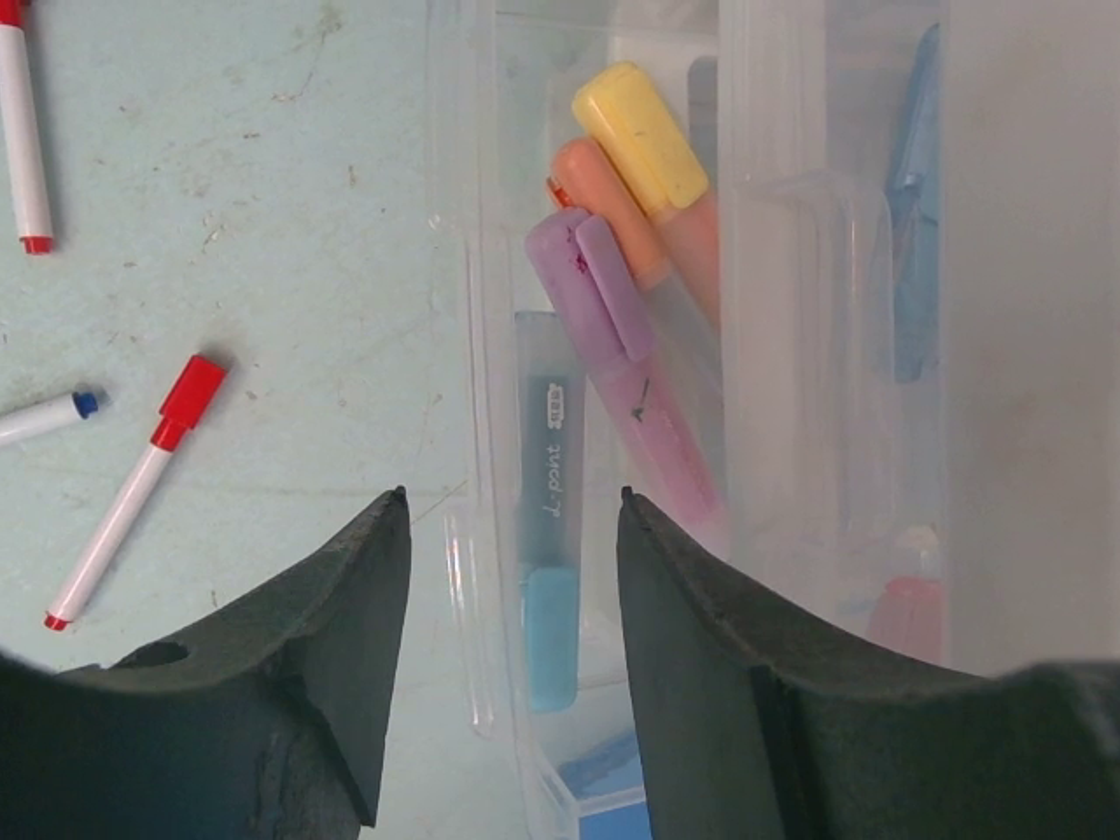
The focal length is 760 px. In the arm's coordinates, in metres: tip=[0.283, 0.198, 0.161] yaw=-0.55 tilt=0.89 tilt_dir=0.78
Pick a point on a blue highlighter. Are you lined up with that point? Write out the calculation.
Blue highlighter: pixel (553, 377)
Going straight down, the gripper lands at: (402, 449)
Error right in the image ≈ 0.031 m
Error up in the image ≈ 0.027 m
Image right, in the arm's axes = (cos(yaw), sin(yaw)) = (cos(-0.55), sin(-0.55)) = (0.853, -0.523)
Image up, in the arm's axes = (-sin(yaw), cos(yaw)) = (0.523, 0.853)
Move = error right * image right + error up * image up = 0.031 * (0.853, -0.523) + 0.027 * (0.523, 0.853) = (0.041, 0.007) m
Target = tip + move = (0.283, 0.198) + (0.041, 0.007) = (0.324, 0.205) m
Distance to move = sqrt(0.041^2 + 0.007^2) = 0.042 m
Lined up (within 0.02 m)? 0.042 >= 0.02, so no
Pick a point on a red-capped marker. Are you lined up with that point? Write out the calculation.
Red-capped marker: pixel (196, 384)
Going straight down, the gripper lands at: (402, 449)
Error right in the image ≈ -0.073 m
Error up in the image ≈ 0.025 m
Image right, in the arm's axes = (cos(yaw), sin(yaw)) = (cos(-0.55), sin(-0.55)) = (0.853, -0.523)
Image up, in the arm's axes = (-sin(yaw), cos(yaw)) = (0.523, 0.853)
Move = error right * image right + error up * image up = -0.073 * (0.853, -0.523) + 0.025 * (0.523, 0.853) = (-0.049, 0.060) m
Target = tip + move = (0.283, 0.198) + (-0.049, 0.060) = (0.234, 0.258) m
Distance to move = sqrt((-0.049)^2 + 0.060^2) = 0.077 m
Lined up (within 0.02 m)? 0.077 >= 0.02, so no
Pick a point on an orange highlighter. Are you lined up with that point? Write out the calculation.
Orange highlighter: pixel (620, 109)
Going straight down, the gripper lands at: (402, 449)
Error right in the image ≈ 0.048 m
Error up in the image ≈ 0.103 m
Image right, in the arm's axes = (cos(yaw), sin(yaw)) = (cos(-0.55), sin(-0.55)) = (0.853, -0.523)
Image up, in the arm's axes = (-sin(yaw), cos(yaw)) = (0.523, 0.853)
Move = error right * image right + error up * image up = 0.048 * (0.853, -0.523) + 0.103 * (0.523, 0.853) = (0.095, 0.063) m
Target = tip + move = (0.283, 0.198) + (0.095, 0.063) = (0.378, 0.261) m
Distance to move = sqrt(0.095^2 + 0.063^2) = 0.114 m
Lined up (within 0.02 m)? 0.114 >= 0.02, so no
